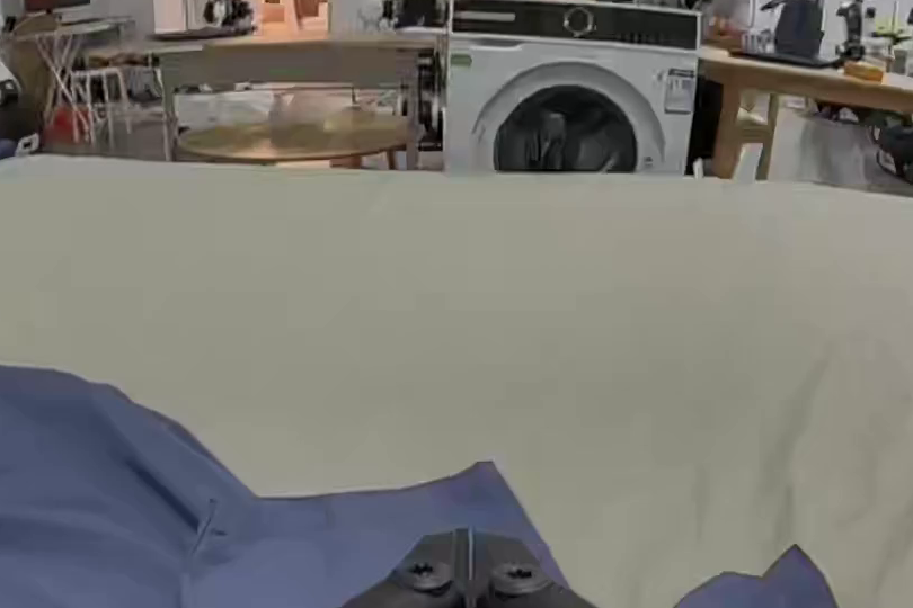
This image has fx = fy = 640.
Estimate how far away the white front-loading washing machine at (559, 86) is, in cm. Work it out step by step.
True size ≈ 58.1 cm
Edges: (447, 81), (695, 94)
Size in the image = √((695 − 447)² + (94 − 81)²) = 248 px
Distance = focal length × true size / size in the image = 640 × 58.1 / 248 = 149.9 cm
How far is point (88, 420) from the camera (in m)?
0.355
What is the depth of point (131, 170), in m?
0.955
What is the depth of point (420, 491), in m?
0.343
